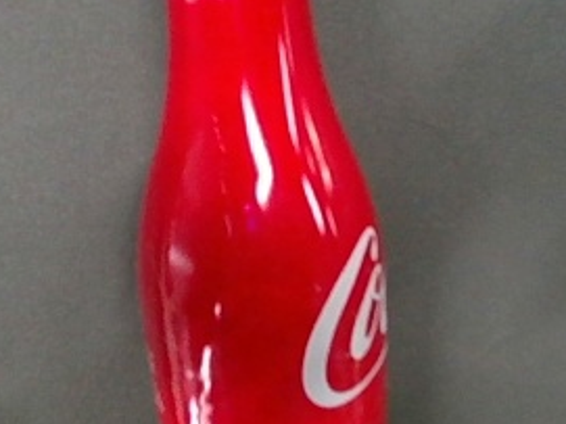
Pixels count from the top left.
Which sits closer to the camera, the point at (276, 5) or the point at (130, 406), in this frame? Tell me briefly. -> Closer: the point at (276, 5)
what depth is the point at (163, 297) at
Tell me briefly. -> 15.3 cm or so.
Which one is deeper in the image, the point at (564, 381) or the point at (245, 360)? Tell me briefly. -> The point at (564, 381).
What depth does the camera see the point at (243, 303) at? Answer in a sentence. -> That's 14.5 cm.
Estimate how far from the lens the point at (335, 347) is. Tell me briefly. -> Maybe 15.1 cm.
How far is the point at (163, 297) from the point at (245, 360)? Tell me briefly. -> About 2.0 cm.
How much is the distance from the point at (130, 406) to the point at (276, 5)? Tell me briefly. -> Approximately 11.5 cm.
